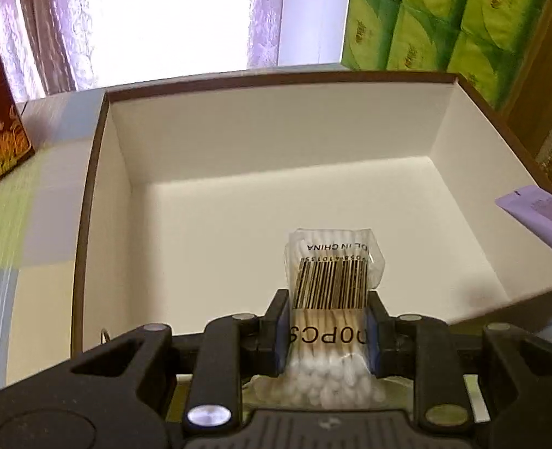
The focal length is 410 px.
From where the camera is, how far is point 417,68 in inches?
19.23

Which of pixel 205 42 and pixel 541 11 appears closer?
pixel 541 11

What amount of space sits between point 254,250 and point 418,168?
213mm

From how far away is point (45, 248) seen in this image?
0.343 metres

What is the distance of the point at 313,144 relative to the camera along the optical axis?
1.283 feet

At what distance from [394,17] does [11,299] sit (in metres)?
0.539

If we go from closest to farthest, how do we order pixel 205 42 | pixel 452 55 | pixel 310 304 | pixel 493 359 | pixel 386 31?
pixel 493 359 → pixel 310 304 → pixel 452 55 → pixel 386 31 → pixel 205 42

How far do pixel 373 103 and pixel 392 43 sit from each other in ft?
0.613

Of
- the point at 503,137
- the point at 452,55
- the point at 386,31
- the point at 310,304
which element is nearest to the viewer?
the point at 310,304

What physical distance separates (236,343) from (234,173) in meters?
0.319

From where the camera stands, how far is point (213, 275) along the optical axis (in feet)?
1.115

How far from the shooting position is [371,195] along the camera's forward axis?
404 mm

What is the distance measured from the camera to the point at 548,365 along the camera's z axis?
7.0cm

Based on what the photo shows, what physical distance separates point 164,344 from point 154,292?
24.8cm

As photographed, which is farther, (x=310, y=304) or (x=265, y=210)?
(x=265, y=210)

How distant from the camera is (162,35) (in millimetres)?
1236

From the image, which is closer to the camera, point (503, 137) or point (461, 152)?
point (503, 137)

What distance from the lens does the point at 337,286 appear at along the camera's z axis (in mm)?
140

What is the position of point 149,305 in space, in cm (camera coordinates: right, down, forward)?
(-10.4, 6.6, 31.5)

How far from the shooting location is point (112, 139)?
0.309 meters

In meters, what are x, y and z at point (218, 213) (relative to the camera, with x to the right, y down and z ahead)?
(-0.054, -0.010, 0.379)

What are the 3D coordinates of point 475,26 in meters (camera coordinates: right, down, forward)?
(0.231, -0.234, 0.396)

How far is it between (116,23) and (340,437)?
4.599ft
